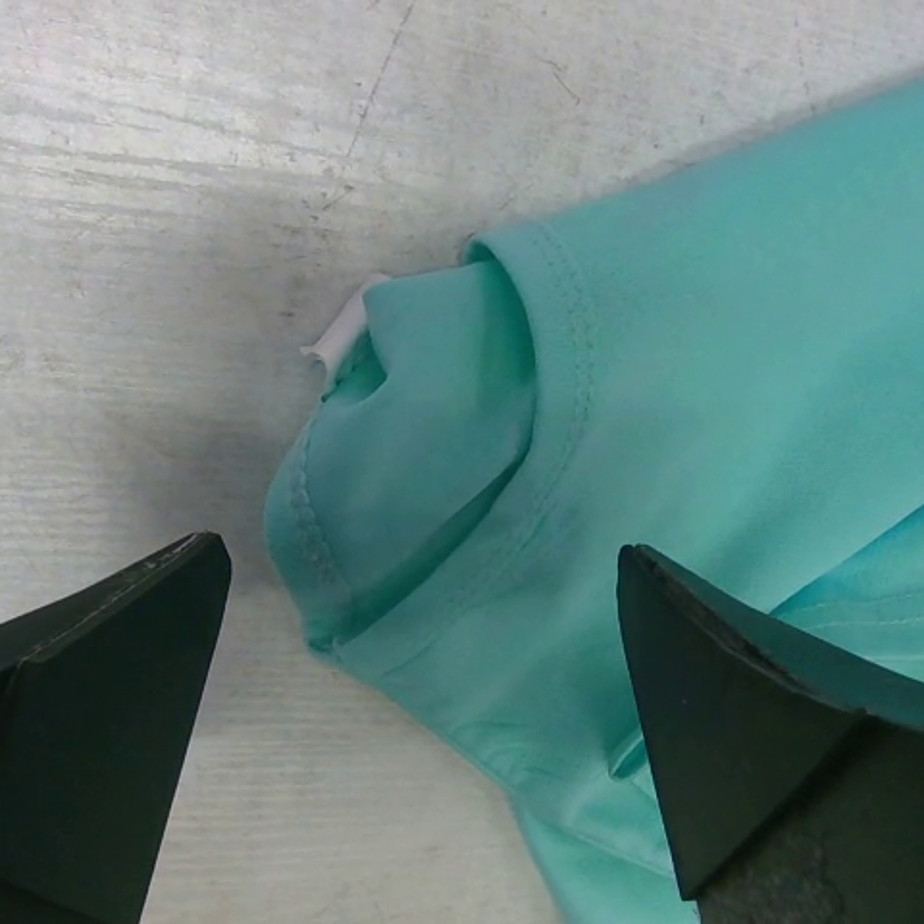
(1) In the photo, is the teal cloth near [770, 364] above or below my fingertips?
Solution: above
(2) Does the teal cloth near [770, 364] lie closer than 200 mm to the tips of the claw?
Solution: yes
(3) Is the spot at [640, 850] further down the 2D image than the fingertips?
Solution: yes
